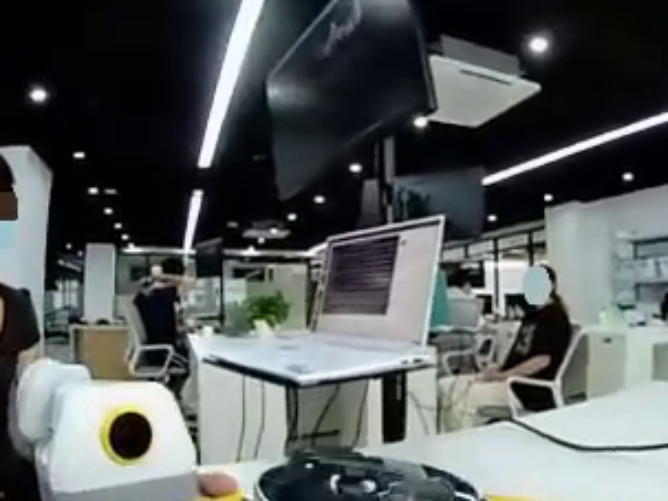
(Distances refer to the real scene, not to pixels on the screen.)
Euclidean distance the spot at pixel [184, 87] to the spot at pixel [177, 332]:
6.7 feet
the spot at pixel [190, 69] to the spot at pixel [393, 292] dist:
10.7 feet
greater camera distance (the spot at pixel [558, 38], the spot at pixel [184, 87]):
the spot at pixel [184, 87]
